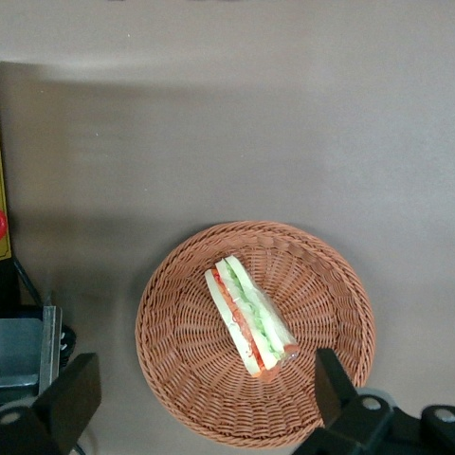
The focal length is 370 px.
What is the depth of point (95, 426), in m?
0.53
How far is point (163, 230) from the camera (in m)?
0.49
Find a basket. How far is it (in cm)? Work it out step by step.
Pixel: (333, 284)
Edges: (170, 413), (335, 251)
Size in the image = √((335 - 170)² + (413 - 251)²) = 231 px
Physical size ≈ 29.0 cm
Distance = focal length · physical size / size in the image = 370 · 29.0 / 231 = 46.5 cm
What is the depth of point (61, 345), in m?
0.48
